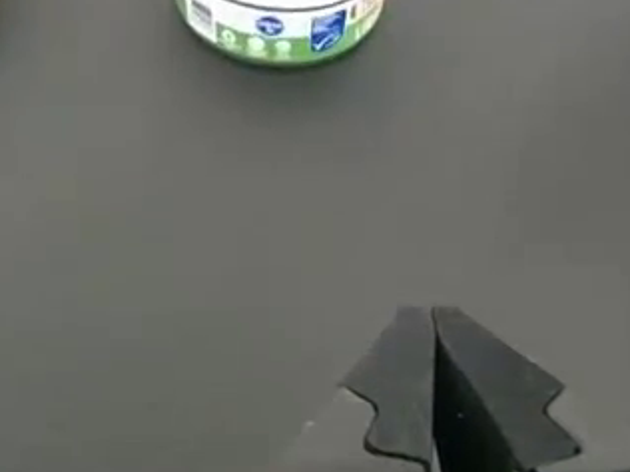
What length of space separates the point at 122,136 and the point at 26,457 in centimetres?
10.5

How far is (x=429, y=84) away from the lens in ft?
0.807

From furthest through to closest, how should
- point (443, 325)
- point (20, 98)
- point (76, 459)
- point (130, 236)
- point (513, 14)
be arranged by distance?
point (513, 14) > point (20, 98) > point (130, 236) > point (76, 459) > point (443, 325)

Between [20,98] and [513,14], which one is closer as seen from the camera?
[20,98]

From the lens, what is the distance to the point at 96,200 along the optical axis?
21.6 centimetres

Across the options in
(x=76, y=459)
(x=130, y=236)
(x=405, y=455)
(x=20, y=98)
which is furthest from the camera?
(x=20, y=98)

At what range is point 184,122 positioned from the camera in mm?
232

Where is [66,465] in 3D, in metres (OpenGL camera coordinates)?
(-0.066, -0.062, -0.181)

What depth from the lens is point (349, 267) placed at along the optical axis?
21.0 cm

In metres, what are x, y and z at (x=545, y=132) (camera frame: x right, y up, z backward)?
(0.088, 0.040, -0.239)

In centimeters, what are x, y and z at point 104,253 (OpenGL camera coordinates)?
(-6.5, -0.5, -20.8)

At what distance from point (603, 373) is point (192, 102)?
167 mm

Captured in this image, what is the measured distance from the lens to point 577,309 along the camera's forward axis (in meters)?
0.208

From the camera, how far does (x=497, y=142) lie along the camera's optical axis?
0.774ft

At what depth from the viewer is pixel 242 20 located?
0.224 meters

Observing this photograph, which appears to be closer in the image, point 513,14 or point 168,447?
point 168,447

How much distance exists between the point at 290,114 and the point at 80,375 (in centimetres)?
11.1

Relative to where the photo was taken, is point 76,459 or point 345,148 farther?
point 345,148

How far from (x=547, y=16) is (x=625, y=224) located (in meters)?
0.100

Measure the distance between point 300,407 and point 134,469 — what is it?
48 mm

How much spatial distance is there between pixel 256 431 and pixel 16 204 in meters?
0.106

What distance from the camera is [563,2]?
27.1 cm

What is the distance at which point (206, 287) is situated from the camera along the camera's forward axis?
20.5 centimetres
